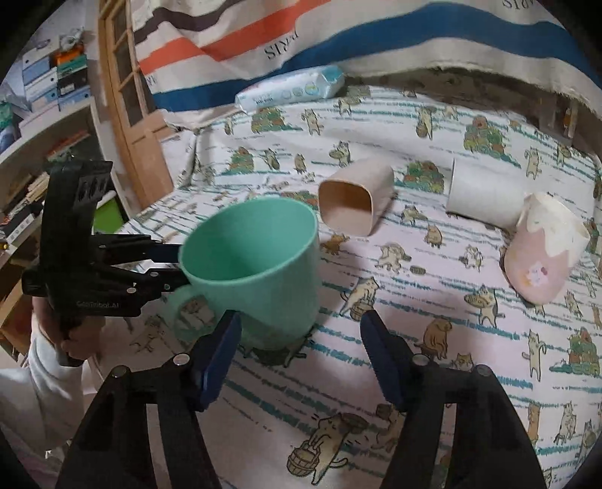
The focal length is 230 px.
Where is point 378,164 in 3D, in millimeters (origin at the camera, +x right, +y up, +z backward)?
(101, 118, -275)

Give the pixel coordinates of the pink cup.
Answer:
[542, 259]

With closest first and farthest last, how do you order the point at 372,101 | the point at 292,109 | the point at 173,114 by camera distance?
1. the point at 372,101
2. the point at 292,109
3. the point at 173,114

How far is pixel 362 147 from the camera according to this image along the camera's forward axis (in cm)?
35.0

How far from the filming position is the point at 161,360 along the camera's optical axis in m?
0.166

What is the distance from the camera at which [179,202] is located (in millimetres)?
461

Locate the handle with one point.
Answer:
[184, 312]

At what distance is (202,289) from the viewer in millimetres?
119

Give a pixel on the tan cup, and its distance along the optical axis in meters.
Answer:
(353,203), 0.301 meters

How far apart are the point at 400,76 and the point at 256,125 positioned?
320 mm

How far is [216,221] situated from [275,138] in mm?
315

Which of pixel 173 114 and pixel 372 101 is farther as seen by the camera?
pixel 173 114

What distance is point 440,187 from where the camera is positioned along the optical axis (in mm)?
323

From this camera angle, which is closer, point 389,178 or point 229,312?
point 229,312

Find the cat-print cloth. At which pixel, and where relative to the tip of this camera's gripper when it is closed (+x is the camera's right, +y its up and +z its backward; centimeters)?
[451,338], offset (11.6, -3.0, -1.4)

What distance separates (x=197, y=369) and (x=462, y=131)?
396 millimetres

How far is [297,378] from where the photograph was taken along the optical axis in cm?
14.6

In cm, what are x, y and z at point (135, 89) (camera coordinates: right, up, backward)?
(-80.7, 80.0, -68.1)

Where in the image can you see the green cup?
(256, 271)

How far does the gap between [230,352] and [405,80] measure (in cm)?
53.0

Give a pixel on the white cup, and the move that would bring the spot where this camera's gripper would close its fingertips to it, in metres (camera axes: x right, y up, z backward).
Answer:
(481, 199), offset (0.226, 0.106, -0.090)

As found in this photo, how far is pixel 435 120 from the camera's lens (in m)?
0.259

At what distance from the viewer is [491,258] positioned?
197 mm
